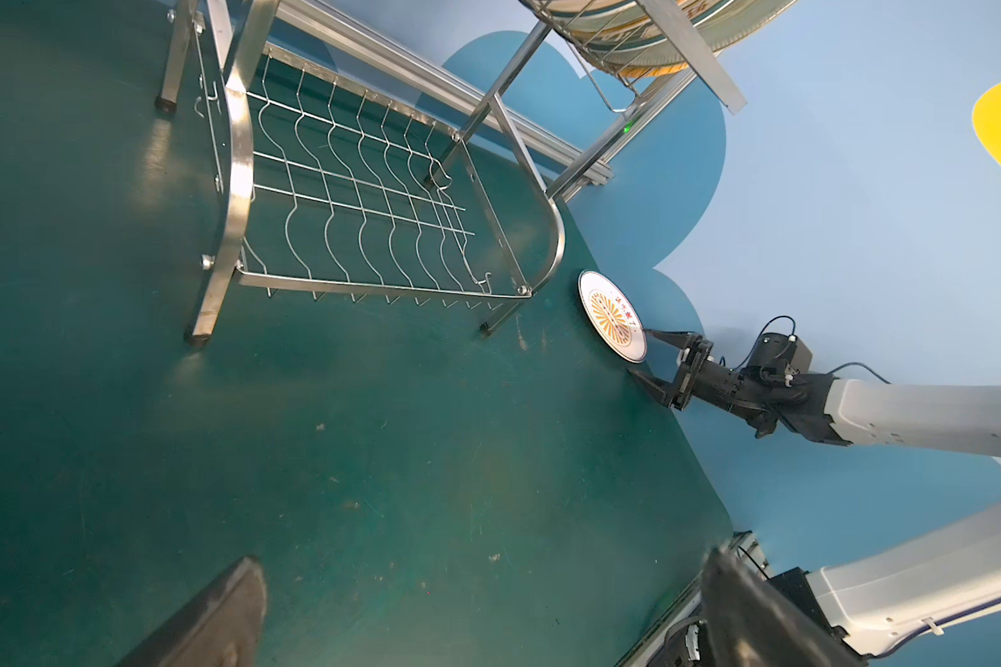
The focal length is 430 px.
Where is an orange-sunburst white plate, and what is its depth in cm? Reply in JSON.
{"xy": [609, 312], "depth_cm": 74.5}
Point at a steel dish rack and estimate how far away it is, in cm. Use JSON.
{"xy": [236, 164], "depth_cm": 22.6}
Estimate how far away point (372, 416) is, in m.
0.36
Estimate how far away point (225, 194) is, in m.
0.23
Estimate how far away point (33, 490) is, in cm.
22.0
